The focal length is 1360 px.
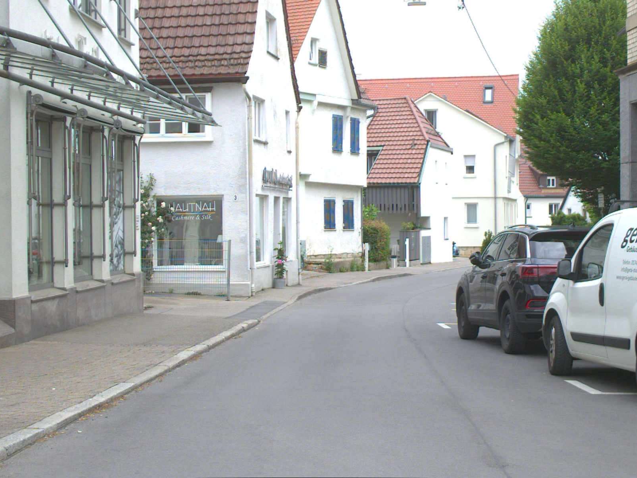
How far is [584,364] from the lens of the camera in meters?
13.7

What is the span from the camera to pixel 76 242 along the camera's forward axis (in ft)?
63.5

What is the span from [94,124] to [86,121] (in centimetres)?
12

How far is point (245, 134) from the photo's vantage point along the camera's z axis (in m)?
30.9

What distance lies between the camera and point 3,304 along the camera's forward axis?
1678cm

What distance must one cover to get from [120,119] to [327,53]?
2499cm

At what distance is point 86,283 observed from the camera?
65.7ft

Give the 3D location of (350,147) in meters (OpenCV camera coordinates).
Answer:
(1.13, -3.25, 48.92)

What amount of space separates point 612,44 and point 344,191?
1071 cm

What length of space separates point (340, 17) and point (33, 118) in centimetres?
3077

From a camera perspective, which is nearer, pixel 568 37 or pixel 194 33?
pixel 194 33

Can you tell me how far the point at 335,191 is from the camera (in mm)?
48602

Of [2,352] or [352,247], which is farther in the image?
[352,247]

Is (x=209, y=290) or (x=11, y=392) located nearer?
(x=11, y=392)

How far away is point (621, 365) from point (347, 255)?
3719 cm

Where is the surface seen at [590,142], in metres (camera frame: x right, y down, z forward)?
(8.90, -3.15, 44.81)

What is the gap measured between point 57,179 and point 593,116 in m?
28.9

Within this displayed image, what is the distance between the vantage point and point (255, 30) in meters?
31.8

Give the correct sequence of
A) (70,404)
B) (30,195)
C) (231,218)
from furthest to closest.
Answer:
(231,218)
(30,195)
(70,404)

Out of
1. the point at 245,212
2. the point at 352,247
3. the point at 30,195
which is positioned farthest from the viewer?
the point at 352,247

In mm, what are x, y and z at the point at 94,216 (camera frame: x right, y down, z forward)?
(-3566, -355, 21695)

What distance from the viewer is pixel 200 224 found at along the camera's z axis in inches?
1260

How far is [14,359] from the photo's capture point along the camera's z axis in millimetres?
15267
